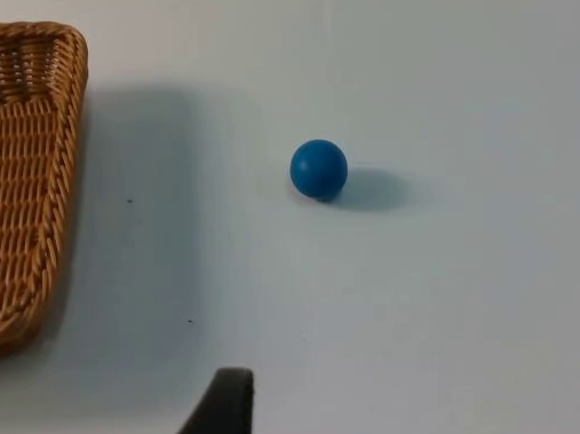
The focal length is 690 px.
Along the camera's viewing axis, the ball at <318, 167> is 490 millimetres out.
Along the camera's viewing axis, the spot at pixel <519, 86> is 604 millimetres out.
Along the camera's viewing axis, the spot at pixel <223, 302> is 461 millimetres out.
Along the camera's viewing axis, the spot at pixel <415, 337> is 440 millimetres out.
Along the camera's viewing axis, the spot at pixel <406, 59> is 633 millimetres out.
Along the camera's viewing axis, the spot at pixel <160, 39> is 660 millimetres out.
